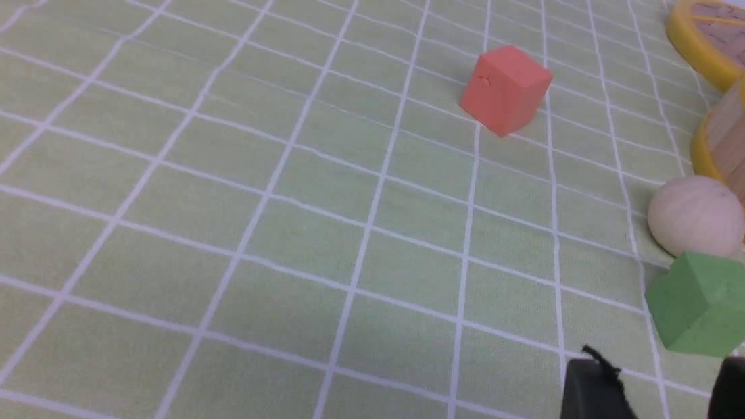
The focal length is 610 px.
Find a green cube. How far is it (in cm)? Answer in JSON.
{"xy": [705, 301], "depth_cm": 26.9}
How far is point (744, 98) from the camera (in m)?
0.384
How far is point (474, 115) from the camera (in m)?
0.371
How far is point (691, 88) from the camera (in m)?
0.505
